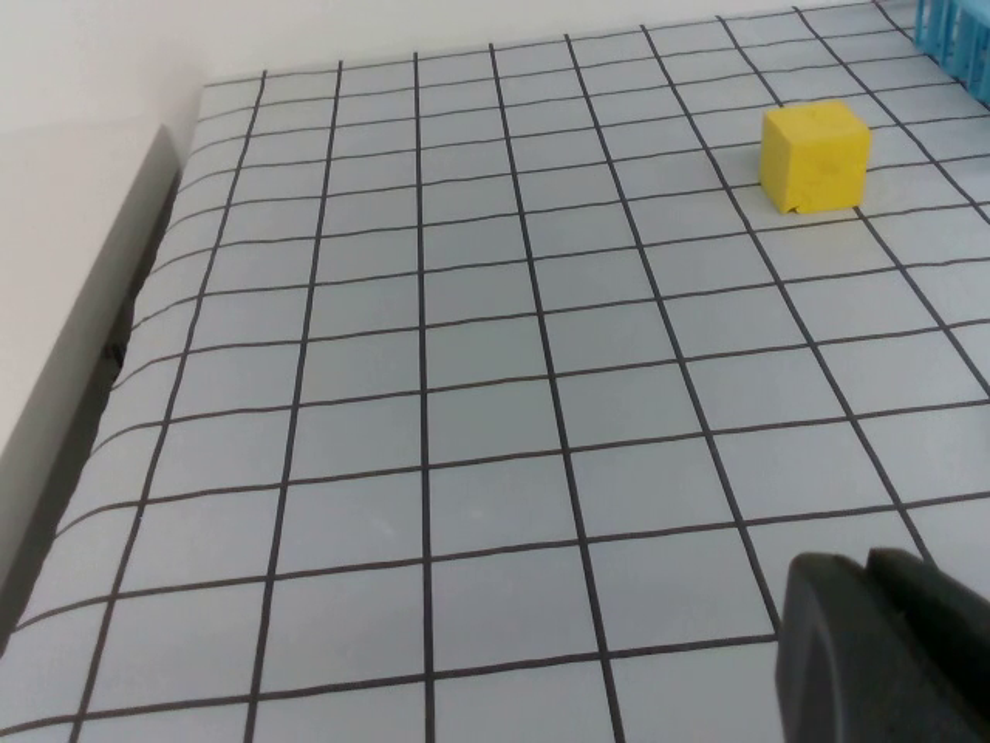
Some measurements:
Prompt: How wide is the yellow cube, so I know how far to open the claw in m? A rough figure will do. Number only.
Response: 0.05

